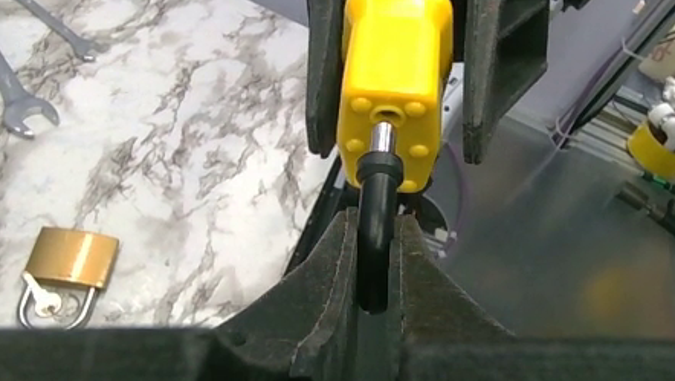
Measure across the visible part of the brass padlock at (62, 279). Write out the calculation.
Actual size ≈ 6.1 cm
Opposite edges: (27, 268), (98, 292)
Apparent size = sqrt((98 - 27)^2 + (292 - 268)^2) = 75 px
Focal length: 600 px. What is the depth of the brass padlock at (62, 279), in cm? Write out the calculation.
Distance from the camera = focal length * actual size / apparent size = 600 * 6.1 / 75 = 48.8 cm
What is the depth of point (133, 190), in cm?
60.8
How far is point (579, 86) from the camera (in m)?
0.869
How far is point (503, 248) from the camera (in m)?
0.744
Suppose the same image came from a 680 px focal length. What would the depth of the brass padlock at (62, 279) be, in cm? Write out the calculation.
Distance from the camera = focal length * actual size / apparent size = 680 * 6.1 / 75 = 55.3 cm
